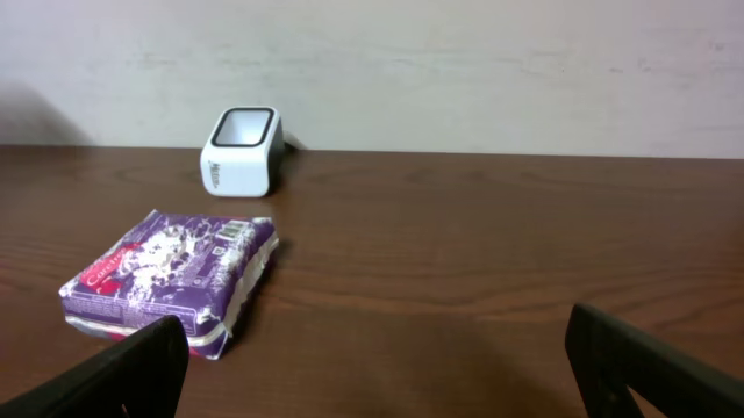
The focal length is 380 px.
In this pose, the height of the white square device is 8.5 centimeters.
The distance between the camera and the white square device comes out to 46.2 centimeters.
